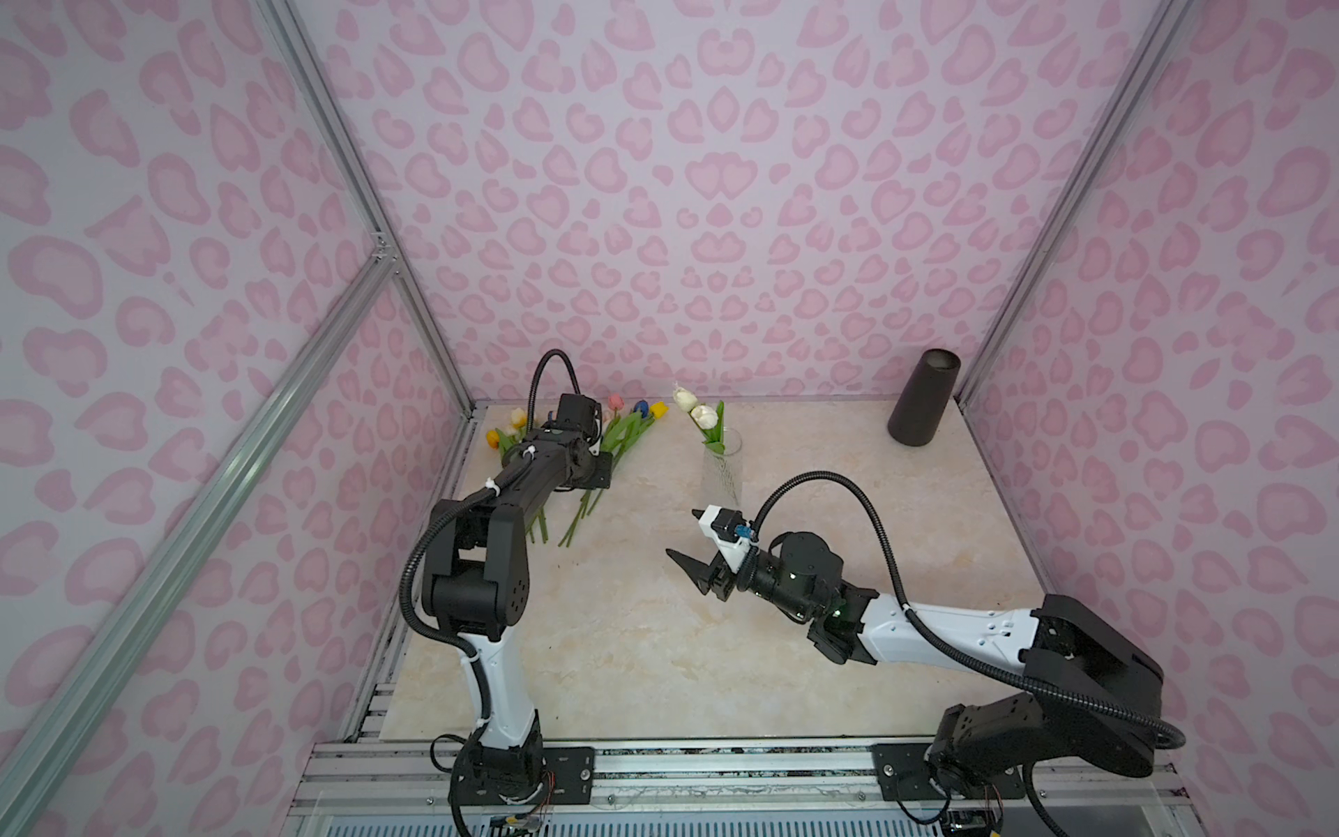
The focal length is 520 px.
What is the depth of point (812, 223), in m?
0.944
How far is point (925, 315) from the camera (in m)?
1.100
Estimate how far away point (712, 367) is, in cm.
119.6
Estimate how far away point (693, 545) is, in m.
0.993
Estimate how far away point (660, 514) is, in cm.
103.8
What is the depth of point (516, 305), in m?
1.059
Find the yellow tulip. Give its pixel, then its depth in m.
(655, 412), 1.177 m
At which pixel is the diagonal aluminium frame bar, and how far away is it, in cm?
(312, 352), 74.6 cm
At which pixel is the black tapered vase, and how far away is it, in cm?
(920, 406), 107.9 cm
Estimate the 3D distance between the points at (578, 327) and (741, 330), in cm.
34.8
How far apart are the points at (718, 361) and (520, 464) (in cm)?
63.4
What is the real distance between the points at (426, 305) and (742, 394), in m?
0.706
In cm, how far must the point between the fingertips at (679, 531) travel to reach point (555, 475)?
19.2
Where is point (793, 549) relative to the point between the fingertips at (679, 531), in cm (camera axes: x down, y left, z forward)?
-0.1, -13.4, -14.2
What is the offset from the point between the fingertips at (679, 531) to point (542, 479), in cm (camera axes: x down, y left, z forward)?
-8.0, 16.8, -9.7
